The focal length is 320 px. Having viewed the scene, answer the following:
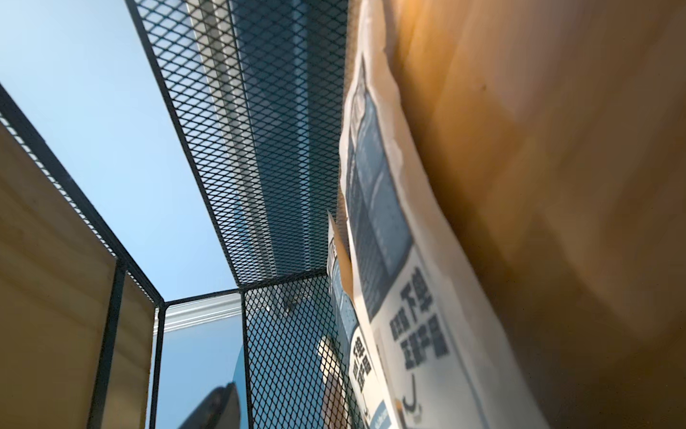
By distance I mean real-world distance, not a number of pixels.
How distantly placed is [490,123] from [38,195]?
198 mm

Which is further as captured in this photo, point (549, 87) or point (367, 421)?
point (367, 421)

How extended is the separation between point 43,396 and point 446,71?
19.3 centimetres

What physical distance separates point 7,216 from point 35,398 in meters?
0.073

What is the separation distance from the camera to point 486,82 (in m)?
0.066

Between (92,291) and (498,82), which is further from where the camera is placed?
(92,291)

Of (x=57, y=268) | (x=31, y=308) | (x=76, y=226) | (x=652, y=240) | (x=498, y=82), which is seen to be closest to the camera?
(x=652, y=240)

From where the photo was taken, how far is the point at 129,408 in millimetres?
193

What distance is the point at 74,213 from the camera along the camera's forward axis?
17.7 cm

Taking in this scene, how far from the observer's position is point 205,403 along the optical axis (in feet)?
0.264

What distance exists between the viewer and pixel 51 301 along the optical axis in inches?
5.81

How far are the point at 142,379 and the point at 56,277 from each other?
9.9 centimetres

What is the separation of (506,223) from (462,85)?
2.9 centimetres

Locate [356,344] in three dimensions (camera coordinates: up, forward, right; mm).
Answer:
(-61, 162, 7)

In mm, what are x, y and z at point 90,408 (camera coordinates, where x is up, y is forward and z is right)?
(-95, 160, -133)

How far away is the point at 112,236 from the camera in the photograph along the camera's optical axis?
0.210 m

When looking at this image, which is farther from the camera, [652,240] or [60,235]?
[60,235]

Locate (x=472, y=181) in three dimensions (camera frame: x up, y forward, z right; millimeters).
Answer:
(7, 74, 29)

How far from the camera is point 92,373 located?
0.167 meters

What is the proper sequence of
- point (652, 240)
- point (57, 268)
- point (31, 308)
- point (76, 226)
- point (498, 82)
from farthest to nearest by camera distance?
1. point (76, 226)
2. point (57, 268)
3. point (31, 308)
4. point (498, 82)
5. point (652, 240)

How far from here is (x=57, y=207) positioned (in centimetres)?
16.4

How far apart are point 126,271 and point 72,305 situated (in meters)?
0.065

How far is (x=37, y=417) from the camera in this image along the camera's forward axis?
0.126m
